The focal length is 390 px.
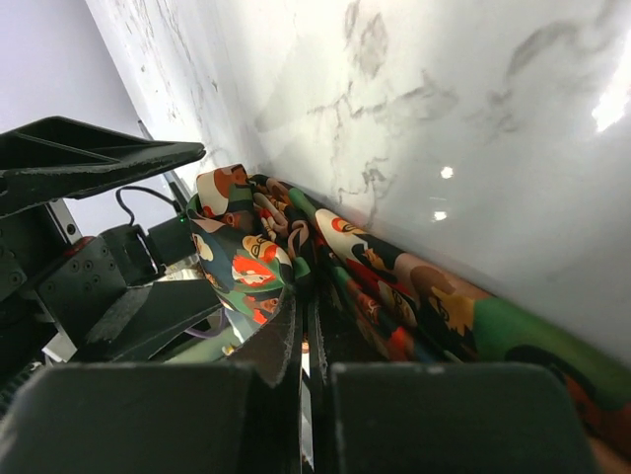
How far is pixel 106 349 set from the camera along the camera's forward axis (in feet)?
0.64

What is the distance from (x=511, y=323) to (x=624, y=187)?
0.03 m

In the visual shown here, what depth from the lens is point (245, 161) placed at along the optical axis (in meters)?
0.18

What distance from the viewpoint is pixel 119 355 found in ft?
0.62

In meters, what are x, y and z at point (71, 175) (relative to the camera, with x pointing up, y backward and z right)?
(0.025, -0.152, -0.096)

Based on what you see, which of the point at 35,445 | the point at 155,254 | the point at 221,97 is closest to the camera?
the point at 35,445

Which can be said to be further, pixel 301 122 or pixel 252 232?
pixel 252 232

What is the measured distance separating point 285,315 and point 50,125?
0.525 ft

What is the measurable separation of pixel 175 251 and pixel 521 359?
1.511ft

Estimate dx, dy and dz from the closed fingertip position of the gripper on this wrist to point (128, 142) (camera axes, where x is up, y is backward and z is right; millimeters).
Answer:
(66, -35, -87)

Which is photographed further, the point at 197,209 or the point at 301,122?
the point at 197,209

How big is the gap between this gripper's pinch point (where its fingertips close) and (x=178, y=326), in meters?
0.09

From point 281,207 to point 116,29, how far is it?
14.52 inches

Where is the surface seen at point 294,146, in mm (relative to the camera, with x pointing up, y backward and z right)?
(29, -124, -6)

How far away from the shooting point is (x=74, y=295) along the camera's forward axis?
201mm

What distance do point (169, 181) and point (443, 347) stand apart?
2.025 feet

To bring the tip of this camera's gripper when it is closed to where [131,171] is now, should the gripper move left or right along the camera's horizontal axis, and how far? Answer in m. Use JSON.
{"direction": "left", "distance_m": 0.075}

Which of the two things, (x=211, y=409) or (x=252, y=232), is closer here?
(x=211, y=409)

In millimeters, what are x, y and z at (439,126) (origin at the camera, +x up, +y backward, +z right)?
(19, -64, 21)

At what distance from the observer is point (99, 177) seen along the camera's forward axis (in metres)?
0.16

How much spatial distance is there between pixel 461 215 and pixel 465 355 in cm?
2.9

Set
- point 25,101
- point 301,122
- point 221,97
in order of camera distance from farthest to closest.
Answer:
1. point 25,101
2. point 221,97
3. point 301,122

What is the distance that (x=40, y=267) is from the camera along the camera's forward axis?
0.20 metres

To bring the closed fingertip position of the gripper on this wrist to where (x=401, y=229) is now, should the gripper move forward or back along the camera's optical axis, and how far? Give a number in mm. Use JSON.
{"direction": "back", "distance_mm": 59}

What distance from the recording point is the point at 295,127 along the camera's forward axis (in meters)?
0.12

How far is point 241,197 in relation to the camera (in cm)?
15.2

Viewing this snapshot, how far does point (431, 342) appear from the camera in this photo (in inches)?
3.46
